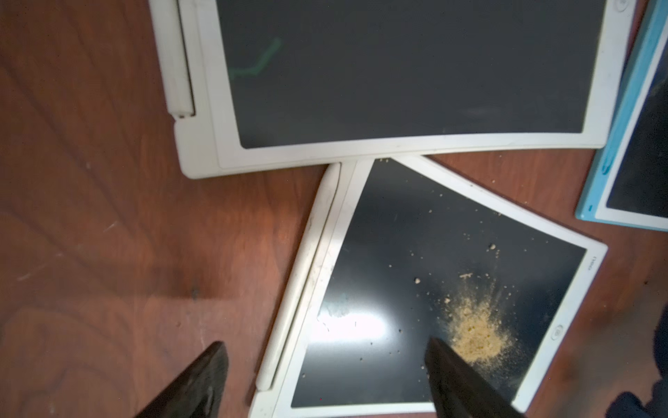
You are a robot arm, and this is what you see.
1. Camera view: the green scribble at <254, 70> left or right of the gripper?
Left.
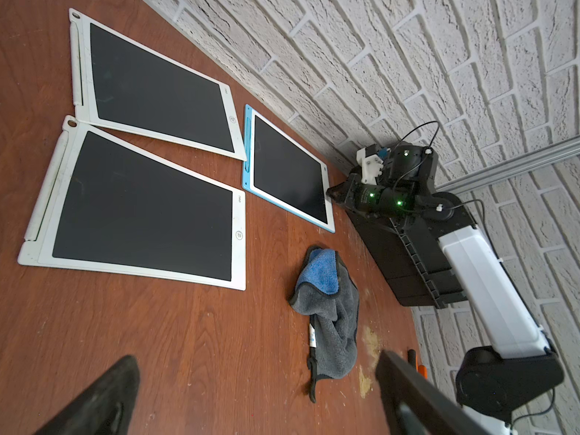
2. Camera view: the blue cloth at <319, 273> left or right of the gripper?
Right.
